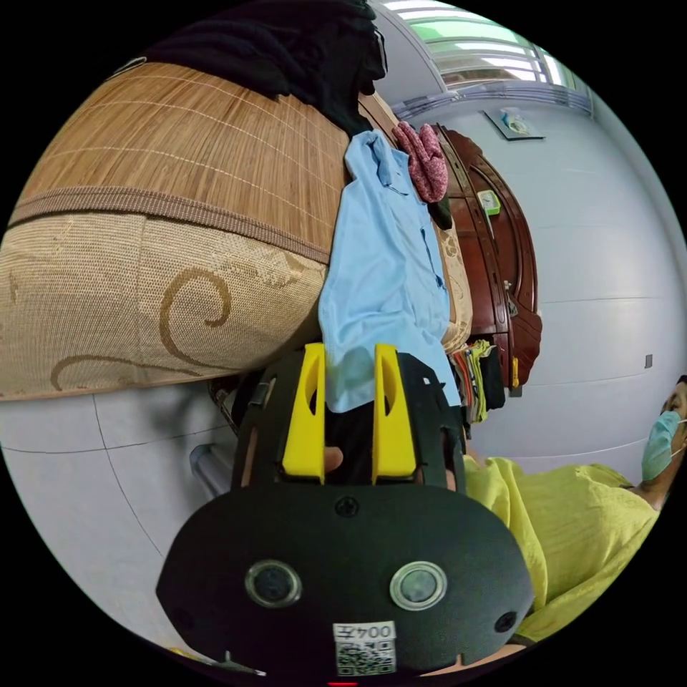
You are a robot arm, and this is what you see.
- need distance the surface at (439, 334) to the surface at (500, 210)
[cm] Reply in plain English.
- Straight line: 141.9 cm.
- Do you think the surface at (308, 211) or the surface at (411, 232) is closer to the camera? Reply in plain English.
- The closer one is the surface at (308, 211).
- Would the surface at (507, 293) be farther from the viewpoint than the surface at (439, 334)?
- Yes
